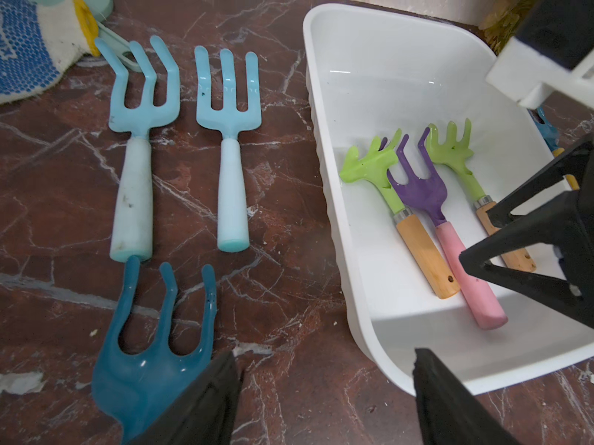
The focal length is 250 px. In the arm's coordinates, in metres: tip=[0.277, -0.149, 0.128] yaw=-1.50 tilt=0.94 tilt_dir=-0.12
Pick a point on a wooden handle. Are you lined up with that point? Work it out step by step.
Wooden handle: at (426, 254)
Spot straight below the gripper: (288, 355)
Error right in the image ≈ 0.125 m
Error up in the image ≈ 0.080 m
Image right, in the arm's axes = (cos(yaw), sin(yaw)) = (cos(-1.50), sin(-1.50)) = (0.071, -0.997)
Image up, in the arm's axes = (-sin(yaw), cos(yaw)) = (0.997, 0.071)
Move = error right × image right + error up × image up = 0.125 × (0.071, -0.997) + 0.080 × (0.997, 0.071) = (0.089, -0.119) m
New position = tip + move = (0.277, -0.149) + (0.089, -0.119) = (0.366, -0.268) m
Length of the move = √(0.089² + (-0.119)²) = 0.149 m
Lined up (within 0.02 m)? 0.149 ≥ 0.02, so no
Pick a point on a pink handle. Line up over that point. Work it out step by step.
Pink handle: at (490, 317)
Spot straight below the gripper: (288, 355)
Error right in the image ≈ 0.180 m
Error up in the image ≈ 0.027 m
Image right, in the arm's axes = (cos(yaw), sin(yaw)) = (cos(-1.50), sin(-1.50)) = (0.071, -0.997)
Image up, in the arm's axes = (-sin(yaw), cos(yaw)) = (0.997, 0.071)
Move = error right × image right + error up × image up = 0.180 × (0.071, -0.997) + 0.027 × (0.997, 0.071) = (0.040, -0.178) m
New position = tip + move = (0.277, -0.149) + (0.040, -0.178) = (0.317, -0.327) m
Length of the move = √(0.040² + (-0.178)²) = 0.182 m
Lined up already (within 0.02 m)? 0.182 ≥ 0.02, so no
